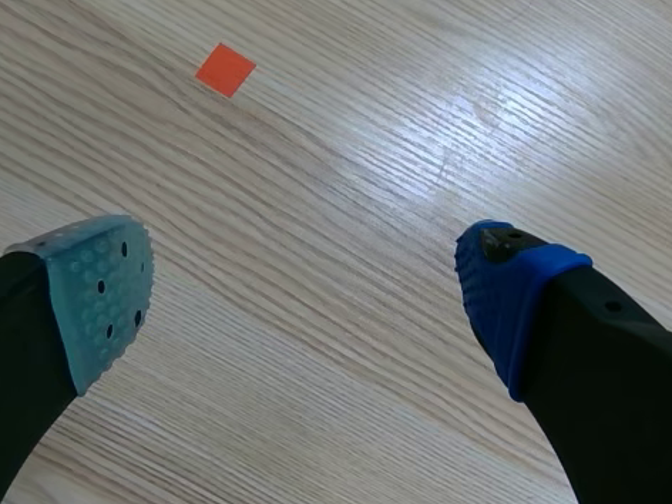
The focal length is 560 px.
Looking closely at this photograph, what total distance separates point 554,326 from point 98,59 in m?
0.228

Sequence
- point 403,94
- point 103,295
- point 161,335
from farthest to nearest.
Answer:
point 403,94 → point 161,335 → point 103,295

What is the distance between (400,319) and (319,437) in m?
0.061

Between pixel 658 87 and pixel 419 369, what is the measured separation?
0.631ft

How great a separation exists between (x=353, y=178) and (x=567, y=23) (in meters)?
0.142

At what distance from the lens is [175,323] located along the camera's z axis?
0.774 ft

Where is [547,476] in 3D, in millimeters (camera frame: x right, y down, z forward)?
(95, 100, 250)

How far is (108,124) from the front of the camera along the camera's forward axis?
0.242m

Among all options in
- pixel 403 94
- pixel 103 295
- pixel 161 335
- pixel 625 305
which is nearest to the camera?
pixel 625 305

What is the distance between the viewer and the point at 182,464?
0.229m

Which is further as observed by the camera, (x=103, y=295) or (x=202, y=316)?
(x=202, y=316)

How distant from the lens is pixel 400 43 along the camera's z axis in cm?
26.6

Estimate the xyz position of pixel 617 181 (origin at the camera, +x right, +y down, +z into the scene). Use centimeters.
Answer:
(14.0, -3.5, 26.9)

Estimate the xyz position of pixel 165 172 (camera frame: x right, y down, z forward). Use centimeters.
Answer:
(-7.4, -3.5, 24.3)

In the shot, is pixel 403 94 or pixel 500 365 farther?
pixel 403 94

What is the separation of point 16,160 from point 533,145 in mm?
232

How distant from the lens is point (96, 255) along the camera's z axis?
0.352ft

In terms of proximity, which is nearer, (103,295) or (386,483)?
(103,295)

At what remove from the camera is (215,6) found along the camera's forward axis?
0.256 metres

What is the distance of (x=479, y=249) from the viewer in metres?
0.116

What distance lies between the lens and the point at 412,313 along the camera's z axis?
25.1cm

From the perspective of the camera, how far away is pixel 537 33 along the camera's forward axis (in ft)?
0.900
